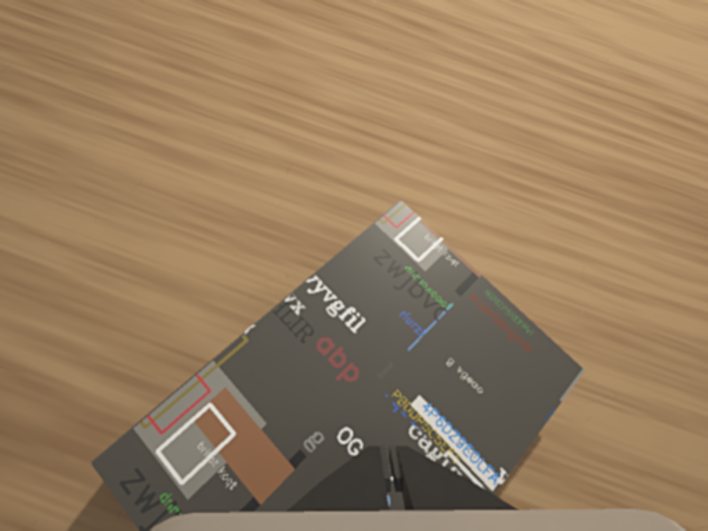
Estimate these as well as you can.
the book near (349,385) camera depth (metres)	0.166
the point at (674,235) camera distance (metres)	0.247
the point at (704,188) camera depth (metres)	0.263
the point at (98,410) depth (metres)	0.178
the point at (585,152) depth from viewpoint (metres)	0.264
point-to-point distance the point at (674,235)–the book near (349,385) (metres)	0.228
